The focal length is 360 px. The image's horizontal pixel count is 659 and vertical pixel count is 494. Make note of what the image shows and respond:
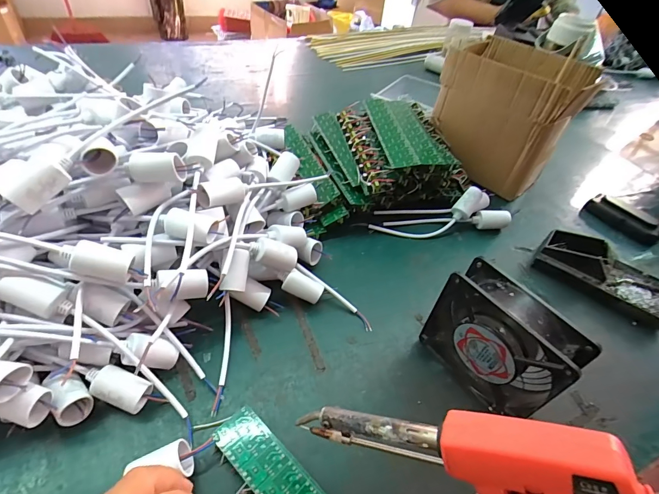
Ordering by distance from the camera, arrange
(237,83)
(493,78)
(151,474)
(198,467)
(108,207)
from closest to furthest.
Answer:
(151,474), (198,467), (108,207), (493,78), (237,83)

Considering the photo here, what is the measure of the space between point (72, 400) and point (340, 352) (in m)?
0.242

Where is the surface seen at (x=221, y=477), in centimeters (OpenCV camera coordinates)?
(-8.9, 19.1, 29.8)

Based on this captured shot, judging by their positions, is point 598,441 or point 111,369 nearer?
point 598,441

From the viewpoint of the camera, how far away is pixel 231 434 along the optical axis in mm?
305

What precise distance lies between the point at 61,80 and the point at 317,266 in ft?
1.420

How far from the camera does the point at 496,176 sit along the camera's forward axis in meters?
0.598

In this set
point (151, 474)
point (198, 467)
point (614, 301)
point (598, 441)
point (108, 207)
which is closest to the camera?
point (598, 441)

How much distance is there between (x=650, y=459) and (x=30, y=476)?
1.761 ft

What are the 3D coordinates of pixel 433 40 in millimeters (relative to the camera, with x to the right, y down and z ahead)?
(332, -659, 1151)

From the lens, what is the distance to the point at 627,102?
1006 mm

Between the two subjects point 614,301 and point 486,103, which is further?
point 486,103

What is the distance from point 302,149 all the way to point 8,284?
39.9cm

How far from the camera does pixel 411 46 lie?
1.128m

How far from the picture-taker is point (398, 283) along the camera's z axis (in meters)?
0.465

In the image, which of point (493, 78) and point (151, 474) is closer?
point (151, 474)

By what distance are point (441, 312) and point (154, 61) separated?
891 millimetres

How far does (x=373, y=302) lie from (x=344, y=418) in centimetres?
20.8

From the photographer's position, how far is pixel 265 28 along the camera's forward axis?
236.7 cm

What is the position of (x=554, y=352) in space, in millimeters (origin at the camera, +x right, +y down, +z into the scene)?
(170, 80, 273)

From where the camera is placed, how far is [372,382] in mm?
369

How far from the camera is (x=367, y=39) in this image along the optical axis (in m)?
1.138

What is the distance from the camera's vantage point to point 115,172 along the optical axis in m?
0.348
